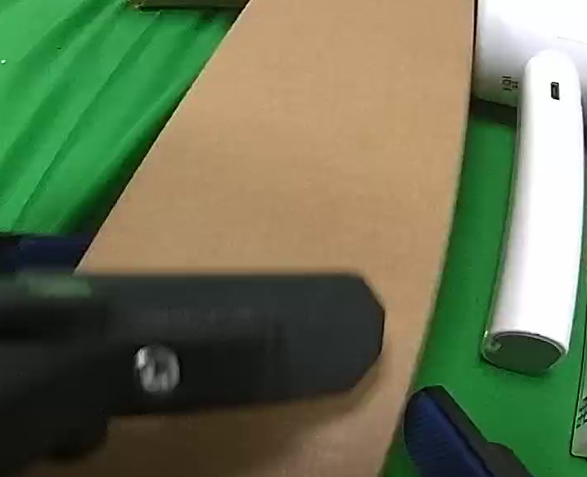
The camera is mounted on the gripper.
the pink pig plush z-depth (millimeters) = Not found.
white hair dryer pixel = (539,161)
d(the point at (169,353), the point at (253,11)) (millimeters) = 144
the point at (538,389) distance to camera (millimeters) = 141
